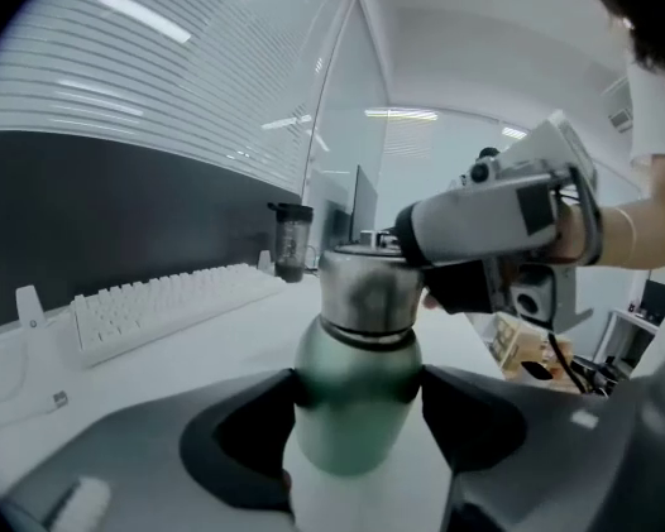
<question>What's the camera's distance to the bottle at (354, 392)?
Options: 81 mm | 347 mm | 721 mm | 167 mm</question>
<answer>81 mm</answer>
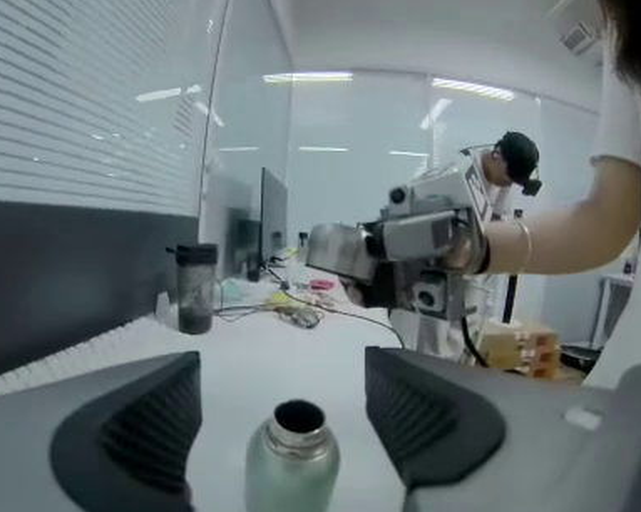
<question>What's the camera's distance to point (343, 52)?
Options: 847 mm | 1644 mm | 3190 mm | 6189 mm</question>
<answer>1644 mm</answer>
